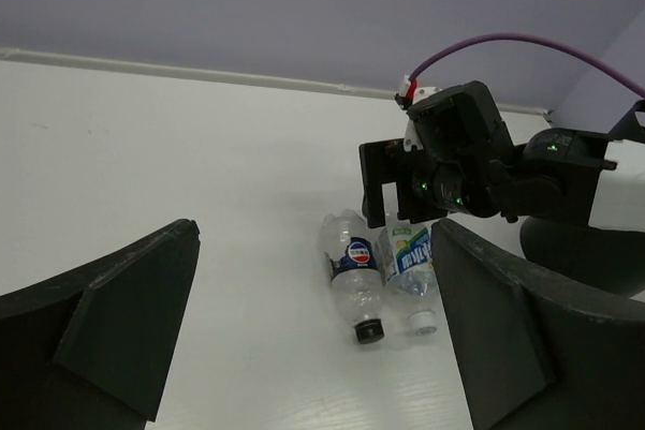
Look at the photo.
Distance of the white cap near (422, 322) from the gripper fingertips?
The gap is 37.6cm.
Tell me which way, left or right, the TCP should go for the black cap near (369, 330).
That's right.
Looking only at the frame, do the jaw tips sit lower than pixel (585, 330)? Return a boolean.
False.
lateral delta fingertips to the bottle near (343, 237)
I'd say 2.1cm to the right.
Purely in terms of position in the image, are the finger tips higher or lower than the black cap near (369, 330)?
In the image, the finger tips appear higher than the black cap near (369, 330).
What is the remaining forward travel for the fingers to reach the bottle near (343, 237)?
Approximately 17.5cm.
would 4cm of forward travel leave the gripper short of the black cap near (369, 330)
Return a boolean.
True
